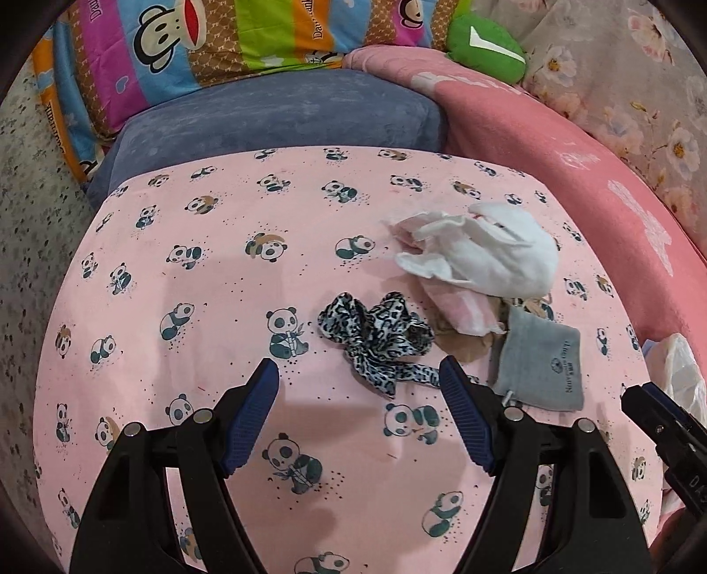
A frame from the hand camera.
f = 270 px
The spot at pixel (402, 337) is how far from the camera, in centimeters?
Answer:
~15.3 centimeters
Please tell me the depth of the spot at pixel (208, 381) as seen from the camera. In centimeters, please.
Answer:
~14.4 centimeters
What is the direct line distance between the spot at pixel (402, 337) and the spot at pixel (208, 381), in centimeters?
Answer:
~12.3 centimeters
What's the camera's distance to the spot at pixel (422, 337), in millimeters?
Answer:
~158 millimeters
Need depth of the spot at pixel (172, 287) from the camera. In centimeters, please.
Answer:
~17.7 centimeters
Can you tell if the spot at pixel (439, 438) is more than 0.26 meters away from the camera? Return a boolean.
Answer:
False
